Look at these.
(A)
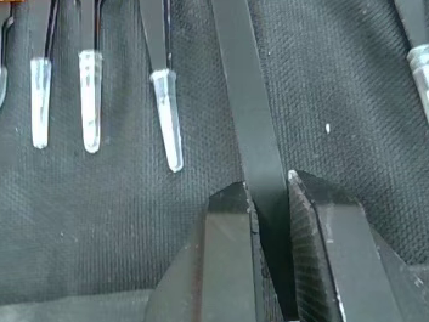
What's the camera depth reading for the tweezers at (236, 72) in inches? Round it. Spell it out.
Five inches.
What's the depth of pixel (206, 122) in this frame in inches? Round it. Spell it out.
Five inches.
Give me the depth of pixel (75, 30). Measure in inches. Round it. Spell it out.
Five inches.
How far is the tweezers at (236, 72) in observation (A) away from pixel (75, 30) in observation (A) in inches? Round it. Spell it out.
Two inches.
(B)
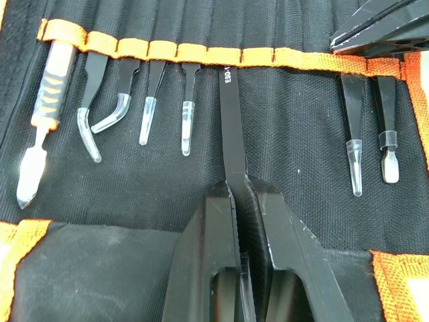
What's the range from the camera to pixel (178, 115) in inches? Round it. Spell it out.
Five inches.
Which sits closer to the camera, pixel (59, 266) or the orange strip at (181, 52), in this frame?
Pixel (59, 266).
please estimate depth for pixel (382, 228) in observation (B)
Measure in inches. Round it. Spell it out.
Four inches.
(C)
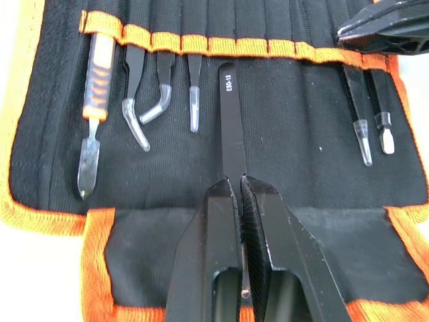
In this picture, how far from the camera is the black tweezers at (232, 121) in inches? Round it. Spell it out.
Five inches.
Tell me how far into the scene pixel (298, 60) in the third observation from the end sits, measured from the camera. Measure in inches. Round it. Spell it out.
Five inches.
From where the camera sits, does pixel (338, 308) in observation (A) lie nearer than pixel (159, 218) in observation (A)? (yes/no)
Yes.
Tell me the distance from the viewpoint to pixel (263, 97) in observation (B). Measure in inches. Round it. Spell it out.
Five inches.
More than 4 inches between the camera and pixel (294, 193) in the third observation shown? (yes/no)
Yes.
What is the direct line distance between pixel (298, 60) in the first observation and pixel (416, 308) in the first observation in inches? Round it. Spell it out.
Three inches.
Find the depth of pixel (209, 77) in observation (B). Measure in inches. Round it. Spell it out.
Five inches.
